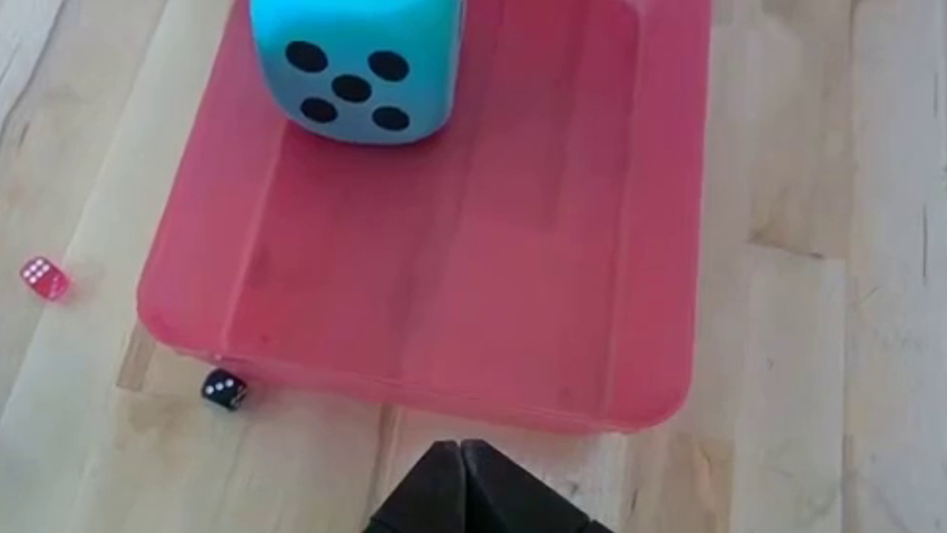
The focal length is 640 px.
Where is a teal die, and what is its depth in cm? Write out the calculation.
Position in the image: (355, 49)
Endpoints: (263, 69), (455, 69)
Size in pixels = 455 − 263 = 192 px
True size ≈ 7.8 cm
Depth = focal length × true size / size in pixels = 640 × 7.8 / 192 = 26.0 cm
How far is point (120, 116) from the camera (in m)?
0.313
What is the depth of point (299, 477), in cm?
26.1
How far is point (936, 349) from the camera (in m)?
0.270
